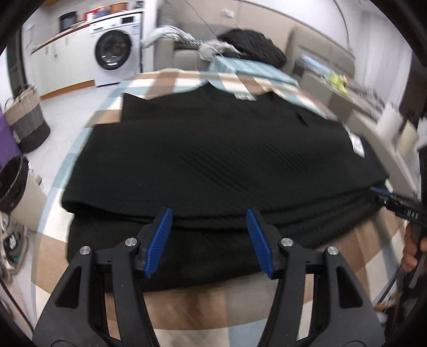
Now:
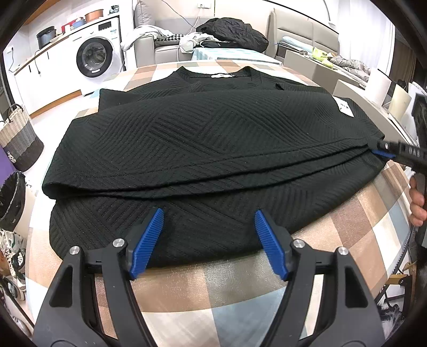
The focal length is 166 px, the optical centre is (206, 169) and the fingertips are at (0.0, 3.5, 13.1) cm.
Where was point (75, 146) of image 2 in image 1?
[98, 158]
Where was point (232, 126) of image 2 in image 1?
[255, 161]
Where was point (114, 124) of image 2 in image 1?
[139, 141]
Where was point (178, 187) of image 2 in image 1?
[207, 220]
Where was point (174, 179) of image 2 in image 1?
[203, 211]
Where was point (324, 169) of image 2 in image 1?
[333, 209]
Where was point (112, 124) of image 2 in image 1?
[137, 141]
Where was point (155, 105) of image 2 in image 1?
[181, 128]
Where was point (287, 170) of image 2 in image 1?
[302, 211]
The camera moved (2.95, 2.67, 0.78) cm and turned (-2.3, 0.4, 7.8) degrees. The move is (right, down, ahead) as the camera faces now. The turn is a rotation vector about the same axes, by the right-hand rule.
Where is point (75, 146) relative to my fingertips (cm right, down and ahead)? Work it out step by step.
Match in image 1: (98, 158)
Lens distortion: too large to triangulate
Estimated depth: about 15.1 cm
Right of the camera: about -15.5 cm
Down from the camera: about -2.8 cm
Offset = (right, down, depth) - fingertips = (-15.5, -2.8, 15.1) - (0.0, 3.5, 13.1) = (-15.5, -6.3, 2.0) cm
Between the fingers? no
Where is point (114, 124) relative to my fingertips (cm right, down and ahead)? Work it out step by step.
Match in image 1: (139, 141)
Lens distortion: too large to triangulate
Estimated depth: about 17.1 cm
Right of the camera: about -10.9 cm
Down from the camera: about -5.3 cm
Offset = (right, down, depth) - fingertips = (-10.9, -5.3, 17.1) - (0.0, 3.5, 13.1) = (-10.9, -8.8, 4.0) cm
Between the fingers? no
